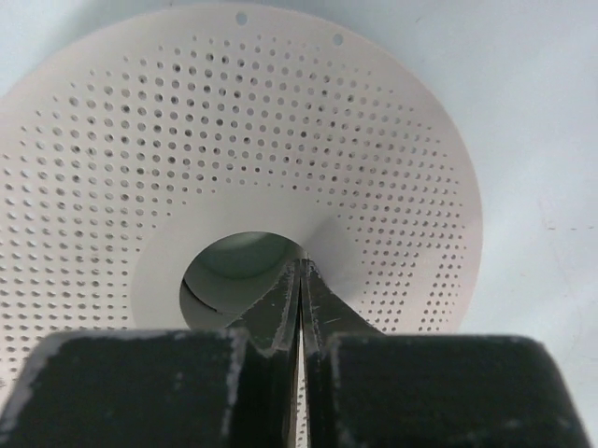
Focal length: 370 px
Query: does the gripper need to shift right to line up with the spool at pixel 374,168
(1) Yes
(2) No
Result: 1
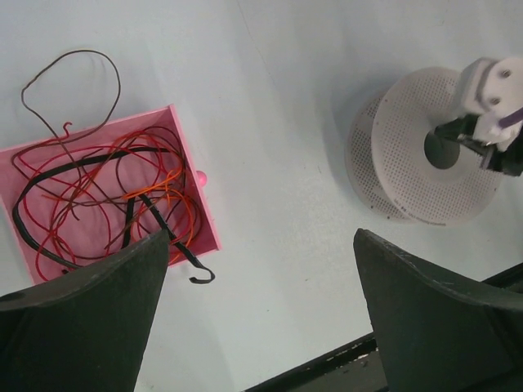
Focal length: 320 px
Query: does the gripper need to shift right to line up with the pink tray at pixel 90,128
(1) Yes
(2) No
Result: 2
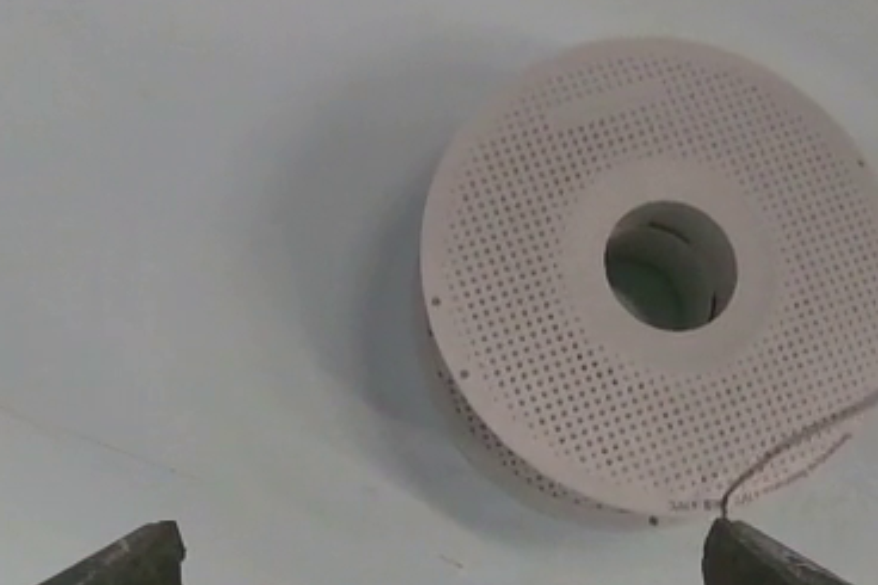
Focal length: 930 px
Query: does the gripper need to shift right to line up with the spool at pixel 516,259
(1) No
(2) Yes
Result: 2
